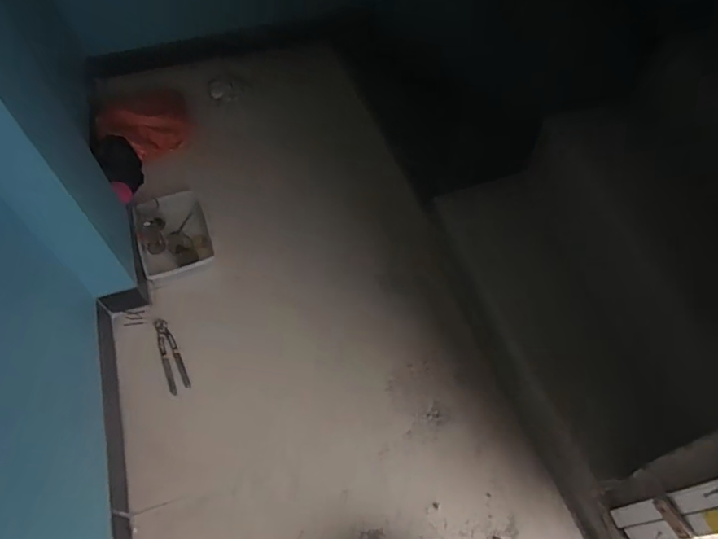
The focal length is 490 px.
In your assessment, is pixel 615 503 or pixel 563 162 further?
pixel 563 162

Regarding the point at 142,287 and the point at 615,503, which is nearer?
the point at 615,503

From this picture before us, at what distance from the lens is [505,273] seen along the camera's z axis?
4.714 feet

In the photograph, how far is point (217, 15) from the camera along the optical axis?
1.771 meters

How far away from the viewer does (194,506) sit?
1136 millimetres

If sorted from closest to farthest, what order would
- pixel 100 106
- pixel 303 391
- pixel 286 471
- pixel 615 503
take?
pixel 615 503, pixel 286 471, pixel 303 391, pixel 100 106

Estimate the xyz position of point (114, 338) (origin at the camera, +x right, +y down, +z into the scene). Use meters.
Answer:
(-0.660, 0.186, 1.316)

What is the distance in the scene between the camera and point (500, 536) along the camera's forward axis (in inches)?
42.93

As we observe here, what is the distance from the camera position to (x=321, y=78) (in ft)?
6.349

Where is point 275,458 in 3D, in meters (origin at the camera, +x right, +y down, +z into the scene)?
(-0.202, 0.458, 1.182)

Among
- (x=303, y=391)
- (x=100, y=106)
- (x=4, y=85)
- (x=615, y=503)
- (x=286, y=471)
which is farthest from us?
(x=100, y=106)

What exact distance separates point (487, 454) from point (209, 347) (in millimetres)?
781

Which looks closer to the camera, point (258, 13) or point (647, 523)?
point (647, 523)

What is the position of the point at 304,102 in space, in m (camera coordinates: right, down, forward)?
(-0.215, -0.665, 1.940)

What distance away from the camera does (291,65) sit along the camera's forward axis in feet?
6.255

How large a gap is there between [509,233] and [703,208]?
49.2 centimetres

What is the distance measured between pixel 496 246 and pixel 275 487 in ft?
2.992

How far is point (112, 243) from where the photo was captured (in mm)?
1223

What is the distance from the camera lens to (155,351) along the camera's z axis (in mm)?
1315

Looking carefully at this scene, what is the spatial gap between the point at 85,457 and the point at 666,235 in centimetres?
143.5

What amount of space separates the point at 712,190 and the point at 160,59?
5.786ft

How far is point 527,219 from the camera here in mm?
1458

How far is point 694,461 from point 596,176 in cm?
79.7
